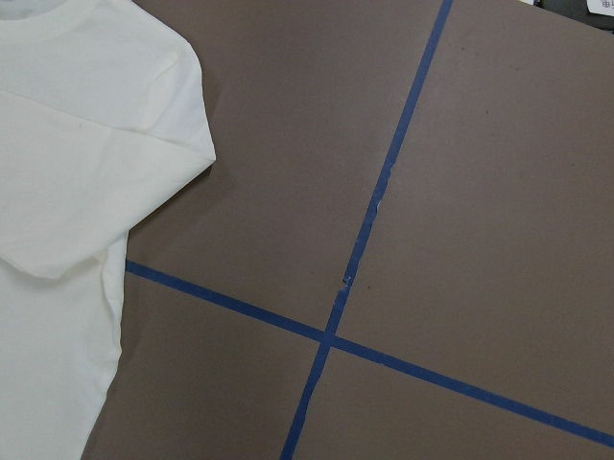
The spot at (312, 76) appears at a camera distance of 44.4 centimetres.
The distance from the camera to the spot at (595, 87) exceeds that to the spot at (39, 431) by 8.3 centimetres.
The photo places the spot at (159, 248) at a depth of 40.8 centimetres.
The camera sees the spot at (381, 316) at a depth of 40.5 centimetres.
